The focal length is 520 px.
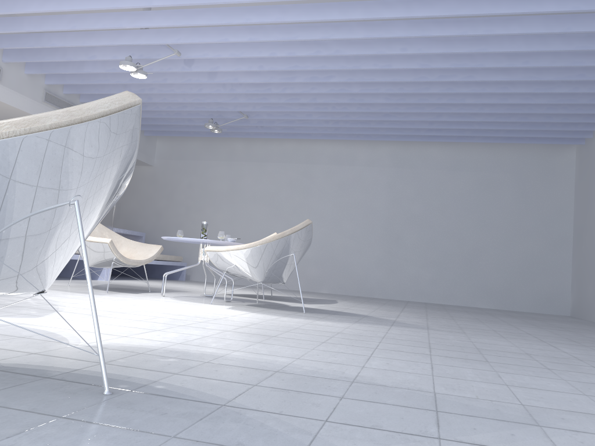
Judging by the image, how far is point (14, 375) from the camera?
136cm

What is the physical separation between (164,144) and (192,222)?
5.17 ft

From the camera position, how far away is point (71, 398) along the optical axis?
119 centimetres

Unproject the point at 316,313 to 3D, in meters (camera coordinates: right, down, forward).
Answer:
(0.15, 0.74, 4.20)

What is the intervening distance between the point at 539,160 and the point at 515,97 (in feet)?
7.60

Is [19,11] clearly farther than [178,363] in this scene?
Yes

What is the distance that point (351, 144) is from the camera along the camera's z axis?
8588mm

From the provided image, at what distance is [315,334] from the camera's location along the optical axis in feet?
9.08

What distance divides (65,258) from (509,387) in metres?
1.49

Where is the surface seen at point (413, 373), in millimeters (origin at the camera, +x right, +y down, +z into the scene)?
(422, 547, 1876)

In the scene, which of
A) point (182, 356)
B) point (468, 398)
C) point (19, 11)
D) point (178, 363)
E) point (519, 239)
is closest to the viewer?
point (468, 398)

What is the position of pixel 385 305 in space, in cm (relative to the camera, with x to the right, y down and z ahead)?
(108, 101, 630)

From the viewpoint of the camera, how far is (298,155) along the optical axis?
878 centimetres

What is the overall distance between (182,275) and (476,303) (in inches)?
186

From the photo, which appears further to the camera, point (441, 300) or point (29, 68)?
point (441, 300)

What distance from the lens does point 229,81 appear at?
6.04 m

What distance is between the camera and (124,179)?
4.92ft

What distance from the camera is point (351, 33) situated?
183 inches

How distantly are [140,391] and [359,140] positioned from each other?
7614 millimetres

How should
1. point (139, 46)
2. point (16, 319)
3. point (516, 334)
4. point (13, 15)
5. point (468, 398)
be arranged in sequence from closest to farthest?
1. point (468, 398)
2. point (16, 319)
3. point (516, 334)
4. point (139, 46)
5. point (13, 15)

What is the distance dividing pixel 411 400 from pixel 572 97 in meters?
5.49

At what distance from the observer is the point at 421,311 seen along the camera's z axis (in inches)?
221

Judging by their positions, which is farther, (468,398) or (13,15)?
(13,15)
